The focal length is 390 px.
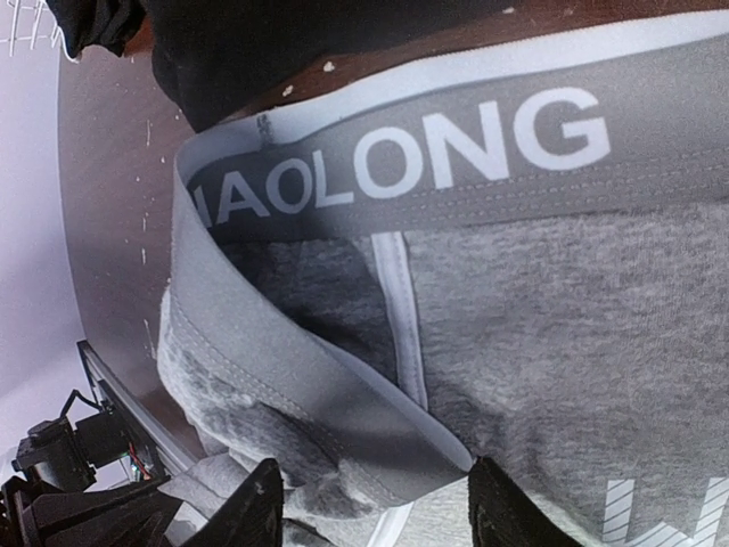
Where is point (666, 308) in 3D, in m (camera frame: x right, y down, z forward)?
(0.063, 0.008, 0.065)

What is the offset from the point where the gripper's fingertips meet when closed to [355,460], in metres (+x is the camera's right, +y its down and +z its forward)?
(-0.006, 0.003, 0.016)

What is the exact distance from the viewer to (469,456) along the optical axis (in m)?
0.100

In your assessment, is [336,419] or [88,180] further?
[88,180]

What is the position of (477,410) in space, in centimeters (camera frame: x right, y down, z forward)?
(2.9, 3.8, 9.8)

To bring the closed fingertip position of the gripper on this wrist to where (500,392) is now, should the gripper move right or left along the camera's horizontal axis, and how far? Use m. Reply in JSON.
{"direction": "right", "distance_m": 0.032}

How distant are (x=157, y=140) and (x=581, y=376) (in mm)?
216

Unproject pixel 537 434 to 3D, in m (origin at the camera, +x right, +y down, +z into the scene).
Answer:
(0.044, 0.043, 0.089)

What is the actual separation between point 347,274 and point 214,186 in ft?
0.173

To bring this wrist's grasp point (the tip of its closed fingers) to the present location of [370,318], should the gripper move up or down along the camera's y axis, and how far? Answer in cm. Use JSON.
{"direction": "up", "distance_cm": 4.1}

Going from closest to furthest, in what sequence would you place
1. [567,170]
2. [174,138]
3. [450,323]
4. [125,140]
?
[567,170] < [450,323] < [174,138] < [125,140]

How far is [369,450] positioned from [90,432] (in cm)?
42.6

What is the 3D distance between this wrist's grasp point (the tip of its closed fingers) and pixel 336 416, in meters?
0.022

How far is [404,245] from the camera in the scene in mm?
97

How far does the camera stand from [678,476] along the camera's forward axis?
0.066m

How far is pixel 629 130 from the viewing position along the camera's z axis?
0.063m

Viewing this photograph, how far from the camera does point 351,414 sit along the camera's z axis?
0.337 ft

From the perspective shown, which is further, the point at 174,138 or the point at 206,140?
the point at 174,138

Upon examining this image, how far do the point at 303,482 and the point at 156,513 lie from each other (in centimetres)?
10.9

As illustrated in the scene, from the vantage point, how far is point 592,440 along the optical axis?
8.0 centimetres

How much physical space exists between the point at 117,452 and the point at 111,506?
29.7cm

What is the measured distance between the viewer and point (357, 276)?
0.352 ft

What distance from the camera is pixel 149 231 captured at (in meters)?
0.208

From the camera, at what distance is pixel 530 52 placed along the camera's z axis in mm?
71

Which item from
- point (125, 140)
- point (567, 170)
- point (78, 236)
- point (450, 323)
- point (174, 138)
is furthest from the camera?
point (78, 236)

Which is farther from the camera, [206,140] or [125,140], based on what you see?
[125,140]

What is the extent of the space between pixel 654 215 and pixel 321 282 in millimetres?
89
